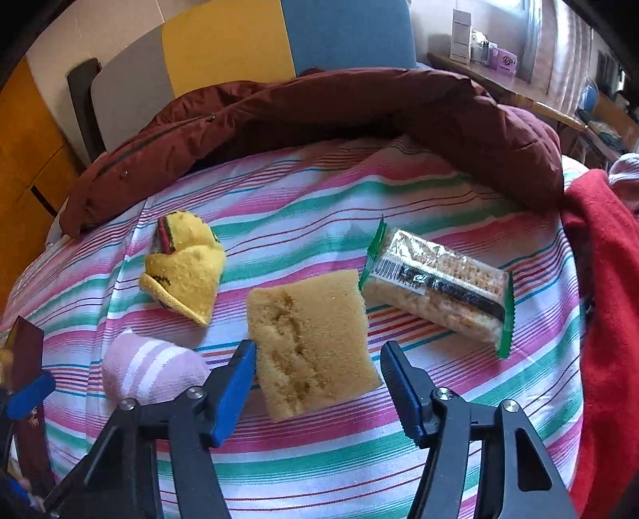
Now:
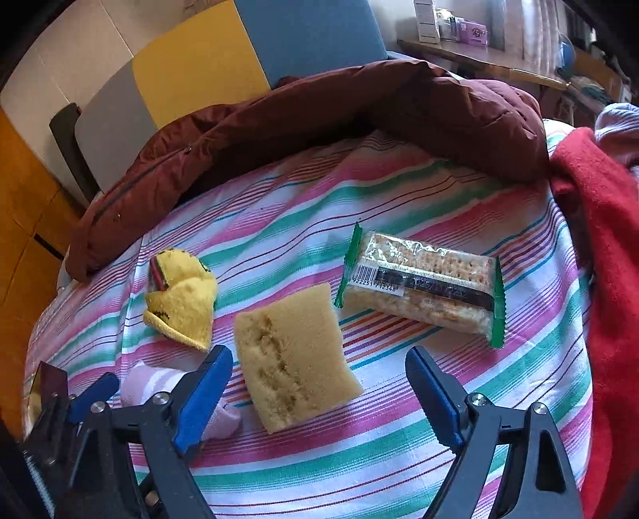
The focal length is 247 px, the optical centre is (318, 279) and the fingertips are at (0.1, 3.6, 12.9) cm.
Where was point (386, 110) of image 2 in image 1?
[419, 117]
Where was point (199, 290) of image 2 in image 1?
[208, 259]
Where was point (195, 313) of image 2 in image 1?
[200, 283]
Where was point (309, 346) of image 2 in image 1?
[332, 331]
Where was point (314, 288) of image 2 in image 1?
[340, 273]
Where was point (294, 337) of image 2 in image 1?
[316, 320]
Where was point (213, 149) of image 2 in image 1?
[239, 121]
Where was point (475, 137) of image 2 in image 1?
[503, 159]
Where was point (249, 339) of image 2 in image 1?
[264, 318]
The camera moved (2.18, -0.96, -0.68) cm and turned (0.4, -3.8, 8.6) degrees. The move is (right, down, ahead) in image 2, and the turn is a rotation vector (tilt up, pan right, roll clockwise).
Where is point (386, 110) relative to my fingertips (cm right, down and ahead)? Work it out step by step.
Match in image 1: (419, 117)
Lens distortion: too large to triangulate
Estimated depth ~ 18.8 cm
Right of the camera ~ 6.5 cm
Down from the camera ~ -16.2 cm
From the fingertips = (right, down, depth) - fingertips = (6.5, -16.2, 18.8) - (0.1, 3.6, 12.9) = (6.4, -19.8, 5.9) cm
Between the fingers? no
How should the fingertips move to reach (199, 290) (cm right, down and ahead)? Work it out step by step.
Match in image 1: (208, 259)
Lens distortion: too large to triangulate
Estimated depth ~ 16.1 cm
Right of the camera ~ -8.4 cm
Down from the camera ~ 0.7 cm
From the fingertips = (right, down, depth) - fingertips = (-8.4, 0.7, 16.1) - (0.1, 3.6, 12.9) = (-8.5, -2.9, 3.2) cm
Between the fingers? no
